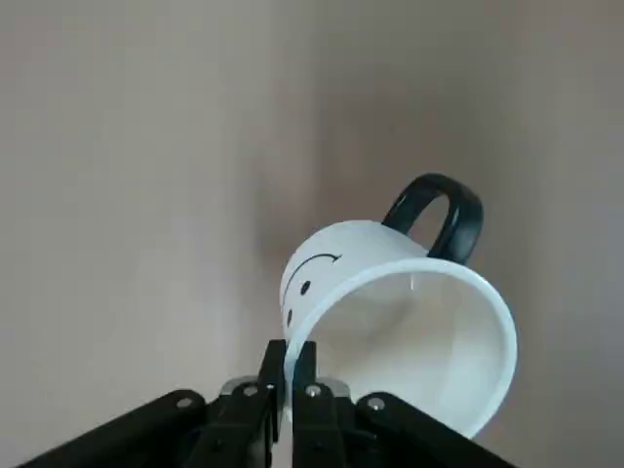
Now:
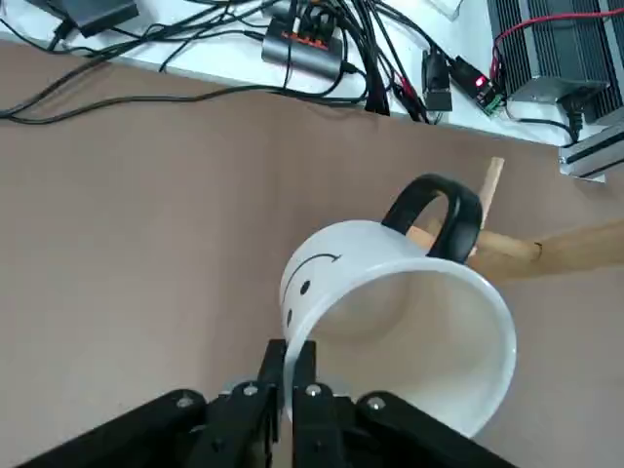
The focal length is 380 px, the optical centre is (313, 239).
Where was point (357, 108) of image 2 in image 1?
out of view
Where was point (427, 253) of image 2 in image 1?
moved
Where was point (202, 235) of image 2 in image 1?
out of view
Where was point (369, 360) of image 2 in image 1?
moved
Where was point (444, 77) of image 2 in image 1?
out of view
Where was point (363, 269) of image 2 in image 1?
moved
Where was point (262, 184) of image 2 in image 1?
out of view
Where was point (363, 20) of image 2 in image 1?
out of view
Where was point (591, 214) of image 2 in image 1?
out of view
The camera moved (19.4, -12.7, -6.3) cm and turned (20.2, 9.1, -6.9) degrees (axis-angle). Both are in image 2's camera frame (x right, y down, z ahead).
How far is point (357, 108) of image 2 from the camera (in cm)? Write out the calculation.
Same point in image 1: out of view, so can't triangulate
Estimated depth ≈ 46.2 cm
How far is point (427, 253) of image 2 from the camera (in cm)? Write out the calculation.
Same point in image 1: it moved, so can't triangulate
Estimated depth ≈ 14.9 cm
